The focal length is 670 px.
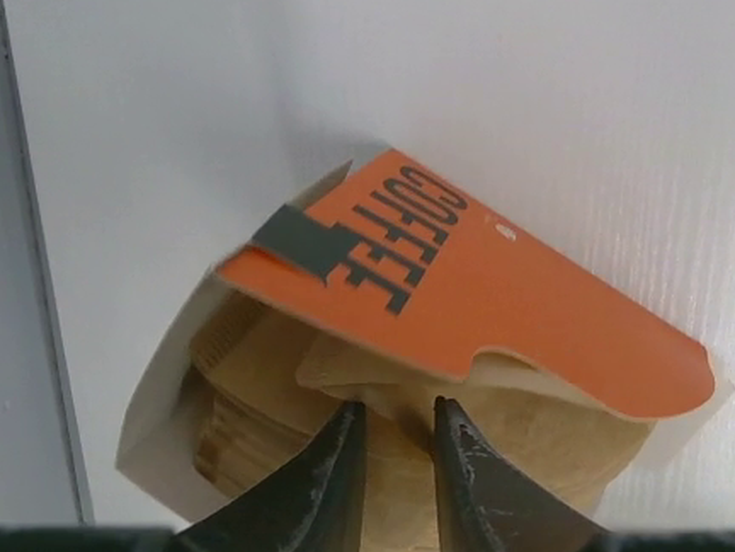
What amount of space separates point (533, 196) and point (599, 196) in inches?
0.86

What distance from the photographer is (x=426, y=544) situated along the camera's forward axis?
0.152 meters

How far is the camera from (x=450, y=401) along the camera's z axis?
139 millimetres

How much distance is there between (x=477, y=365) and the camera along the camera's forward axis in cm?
14.7

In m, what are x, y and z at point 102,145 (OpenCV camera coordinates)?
(-0.099, -0.048, 0.260)

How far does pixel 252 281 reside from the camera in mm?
124

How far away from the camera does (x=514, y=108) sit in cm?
22.2

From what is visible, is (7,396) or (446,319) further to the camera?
(7,396)

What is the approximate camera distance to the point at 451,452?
0.108 metres

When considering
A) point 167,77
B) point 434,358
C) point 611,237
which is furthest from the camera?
point 167,77

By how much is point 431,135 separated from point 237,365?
0.118m

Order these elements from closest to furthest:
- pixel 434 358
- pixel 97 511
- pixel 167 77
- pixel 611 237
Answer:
pixel 434 358 → pixel 611 237 → pixel 167 77 → pixel 97 511

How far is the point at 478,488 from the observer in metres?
0.090

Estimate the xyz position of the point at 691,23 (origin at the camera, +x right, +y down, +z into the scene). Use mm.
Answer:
(100, -77, 204)

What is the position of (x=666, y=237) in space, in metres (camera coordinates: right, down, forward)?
(0.100, -0.013, 0.219)

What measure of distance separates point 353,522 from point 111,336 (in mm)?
196

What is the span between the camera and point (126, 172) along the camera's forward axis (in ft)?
0.853

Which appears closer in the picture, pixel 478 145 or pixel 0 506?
pixel 478 145

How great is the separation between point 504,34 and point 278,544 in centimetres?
19.0

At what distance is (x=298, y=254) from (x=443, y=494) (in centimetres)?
5.6

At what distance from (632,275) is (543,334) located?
0.083m

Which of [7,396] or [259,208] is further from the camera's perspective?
[7,396]

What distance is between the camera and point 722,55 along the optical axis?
0.669ft
